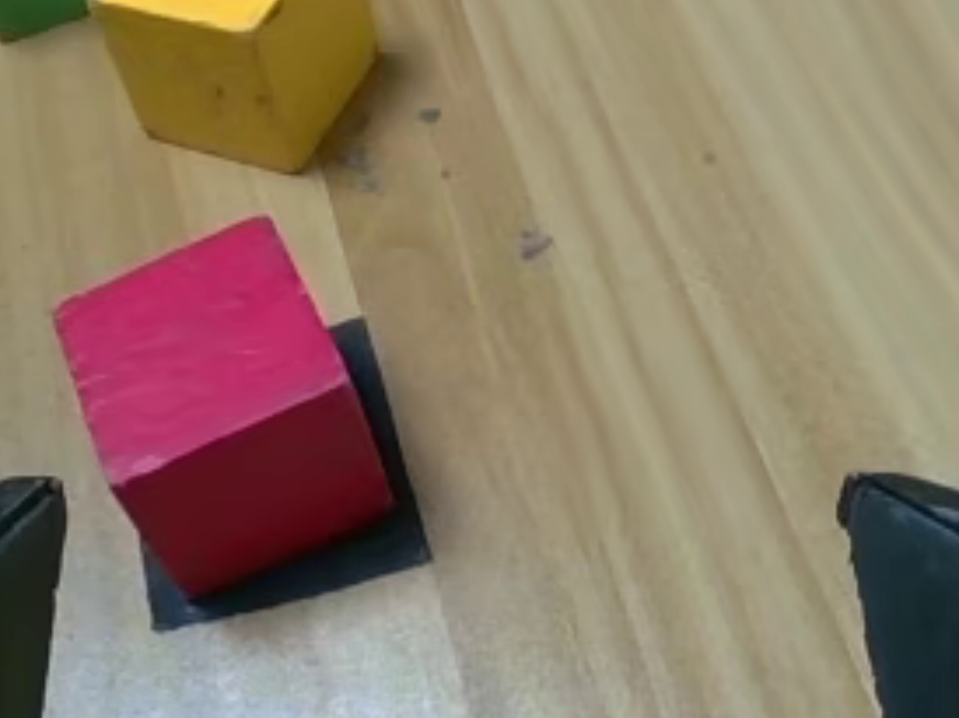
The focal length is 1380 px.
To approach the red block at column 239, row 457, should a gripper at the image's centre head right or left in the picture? left
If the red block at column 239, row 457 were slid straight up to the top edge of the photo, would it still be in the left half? yes
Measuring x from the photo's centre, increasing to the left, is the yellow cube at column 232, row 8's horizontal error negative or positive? positive
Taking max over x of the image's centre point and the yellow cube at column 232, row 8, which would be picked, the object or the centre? the centre
